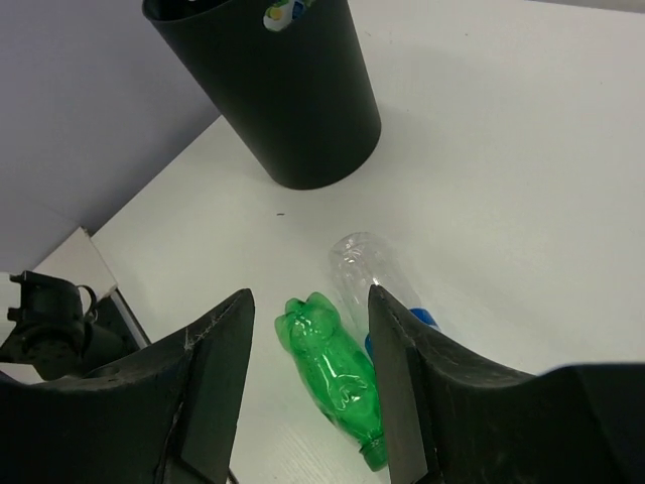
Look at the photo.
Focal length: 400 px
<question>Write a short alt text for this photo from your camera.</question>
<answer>A robot gripper reaches towards two plastic bottles lying on a white surface near a dark bin.</answer>
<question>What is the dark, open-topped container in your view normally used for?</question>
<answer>It is normally used for holding rubbish.</answer>
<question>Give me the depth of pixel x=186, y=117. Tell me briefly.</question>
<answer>It's about 27.6 inches away.</answer>
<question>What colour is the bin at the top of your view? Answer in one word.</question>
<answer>Black</answer>
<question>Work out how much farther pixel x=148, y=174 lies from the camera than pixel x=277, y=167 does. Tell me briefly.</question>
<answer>Depth difference is 8.2 inches.</answer>
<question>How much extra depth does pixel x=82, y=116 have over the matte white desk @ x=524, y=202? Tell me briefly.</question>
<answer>Something like 7.6 inches.</answer>
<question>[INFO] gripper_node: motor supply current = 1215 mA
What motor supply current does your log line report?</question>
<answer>1215 mA</answer>
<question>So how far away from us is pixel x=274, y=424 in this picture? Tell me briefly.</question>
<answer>That's 14.9 inches.</answer>
